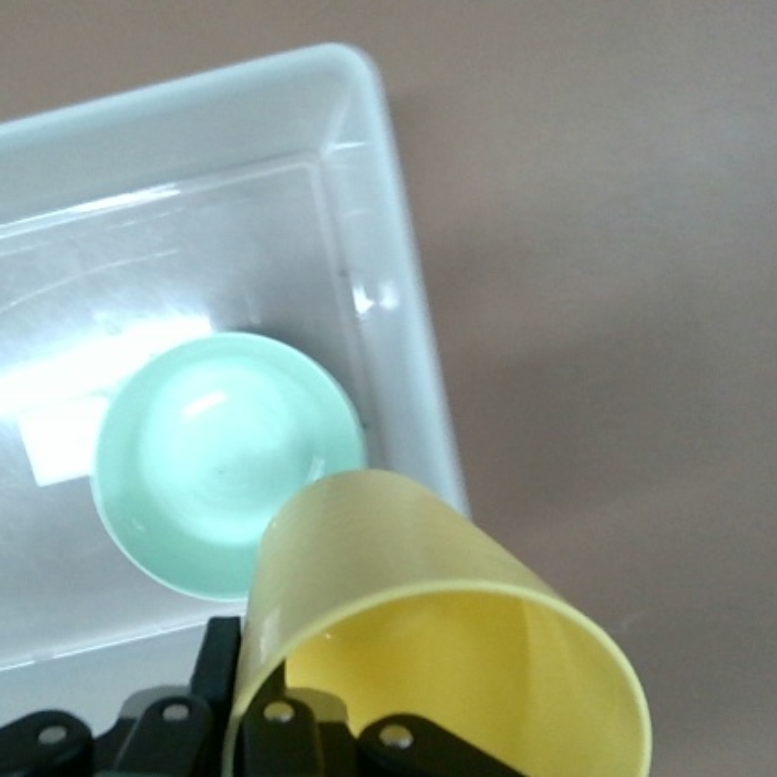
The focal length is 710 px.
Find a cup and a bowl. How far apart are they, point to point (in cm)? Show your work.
Cup: pixel (449, 652), depth ≈ 18.7 cm
Bowl: pixel (219, 458), depth ≈ 35.1 cm
Difference across the image ≈ 8.8 cm
Depth difference = 35.1 − 18.7 = 16.4 cm
Distance = √(difference across the image² + depth difference²) = √(8.8² + 16.4²) = 18.6 cm
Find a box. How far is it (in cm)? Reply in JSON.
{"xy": [416, 351], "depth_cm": 26.7}
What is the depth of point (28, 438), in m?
0.346
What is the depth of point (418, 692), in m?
0.183
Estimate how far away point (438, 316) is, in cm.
34.6
